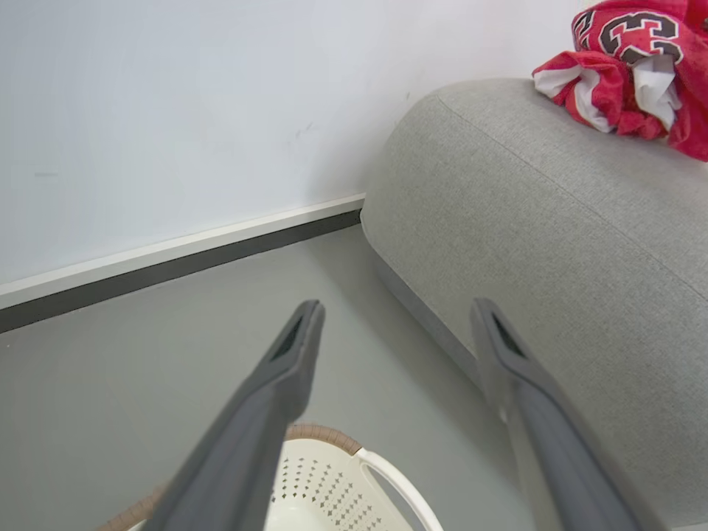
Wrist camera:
depth at the seat at 580,258: 31.4 centimetres
point 468,144 depth (from camera): 38.9 centimetres
depth at point 162,336: 49.6 centimetres
